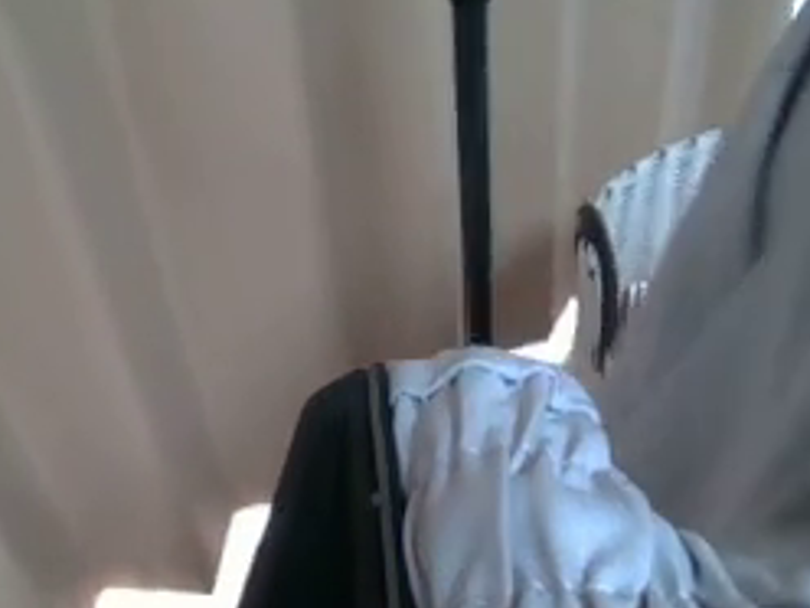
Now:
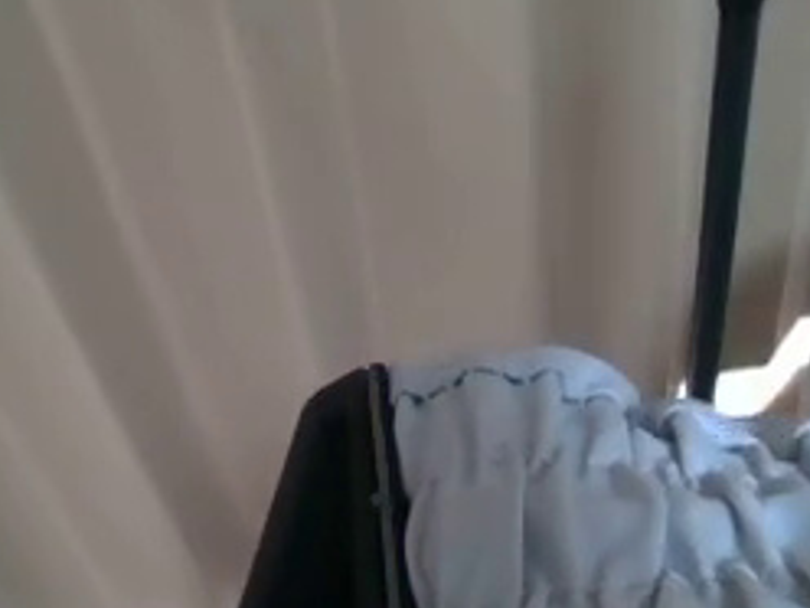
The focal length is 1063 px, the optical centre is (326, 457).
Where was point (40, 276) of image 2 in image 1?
out of view
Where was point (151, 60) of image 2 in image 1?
out of view
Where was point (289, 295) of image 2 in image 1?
[92, 302]
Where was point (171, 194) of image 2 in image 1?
out of view
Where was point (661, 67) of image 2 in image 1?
[418, 69]
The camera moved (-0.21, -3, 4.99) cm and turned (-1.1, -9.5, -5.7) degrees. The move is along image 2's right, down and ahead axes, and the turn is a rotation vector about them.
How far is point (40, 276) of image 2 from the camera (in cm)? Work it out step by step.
Same point in image 1: out of view, so can't triangulate
Depth by eye ≈ 77.3 cm
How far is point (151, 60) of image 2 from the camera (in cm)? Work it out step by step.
Same point in image 1: out of view, so can't triangulate
Depth by eye ≈ 72.6 cm
